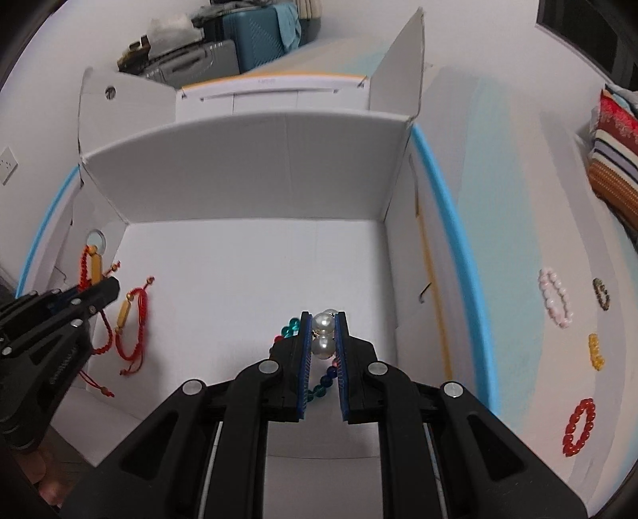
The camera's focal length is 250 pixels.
Please determine how far apart the point at (217, 324) and the point at (395, 289) are.
Options: 6.2 inches | 10.5 inches
6.2 inches
Which lies at the greater depth: the point at (157, 230) or the point at (395, 289)?
Options: the point at (395, 289) | the point at (157, 230)
the point at (157, 230)
Compare the depth of the point at (463, 112) and the point at (205, 377). Which is farther?
Options: the point at (463, 112) | the point at (205, 377)
the point at (463, 112)
Please determine how far apart the point at (463, 112) and the point at (498, 137) are.
Options: 8.8 inches | 4.7 inches
4.7 inches
What depth does the camera see the point at (217, 324) at?
Options: 4.2 inches | 14.0 inches | 2.3 inches | 7.6 inches
7.6 inches
Checking: how far is the point at (498, 137) from my camera right now?
Options: 32.7 inches | 17.1 inches
17.1 inches
How far apart, point to point, are the point at (417, 214) and the point at (205, 377)?
Options: 8.1 inches | 4.8 inches
8.1 inches
